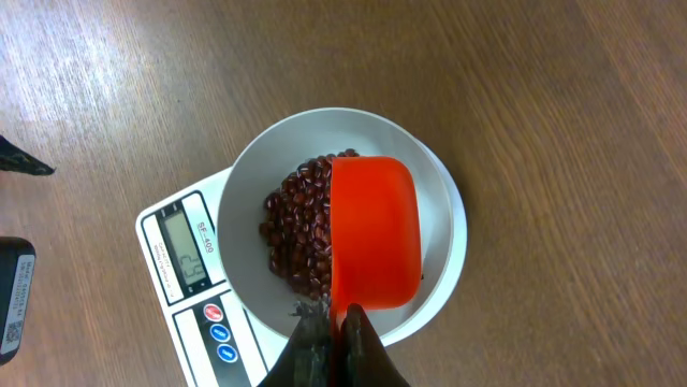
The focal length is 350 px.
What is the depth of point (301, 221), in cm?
21.4
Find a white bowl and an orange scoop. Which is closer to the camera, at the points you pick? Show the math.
White bowl: pixel (318, 132), depth ≈ 20.0 cm
Orange scoop: pixel (373, 218), depth ≈ 11.5 cm
Compare the depths: 11.5 < 20.0
Closer: orange scoop
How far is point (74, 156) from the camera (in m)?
0.29
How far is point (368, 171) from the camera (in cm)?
12.3
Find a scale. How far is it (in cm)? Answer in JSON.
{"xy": [228, 347], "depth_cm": 23.8}
